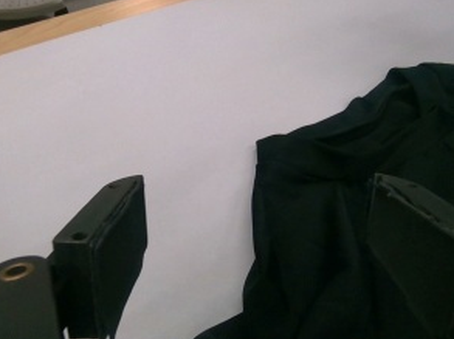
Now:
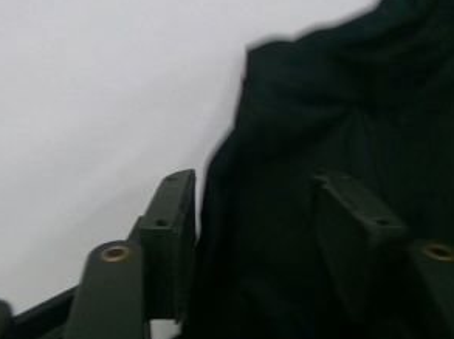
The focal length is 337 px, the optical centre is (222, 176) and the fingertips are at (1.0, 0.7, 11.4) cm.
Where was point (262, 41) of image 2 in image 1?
[265, 136]
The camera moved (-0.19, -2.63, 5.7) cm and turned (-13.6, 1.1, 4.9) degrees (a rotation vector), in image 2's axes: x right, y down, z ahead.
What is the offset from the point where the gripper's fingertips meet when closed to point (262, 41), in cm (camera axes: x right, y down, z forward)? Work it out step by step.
In image 1: (265, 136)
Lens distortion: too large to triangulate
Estimated depth ≈ 16.5 cm
Right of the camera = (x − centre x) × depth / focal length = (262 − 222) × 16.5 / 337 = 2.0 cm
Down from the camera = (y − centre y) × depth / focal length = (41 − 176) × 16.5 / 337 = -6.6 cm
Offset = (right, down, depth) − fingertips = (2.0, -6.6, 16.5) − (1.0, 0.7, 11.4) = (1.0, -7.3, 5.1) cm
Is that point where the fingertips would close? no
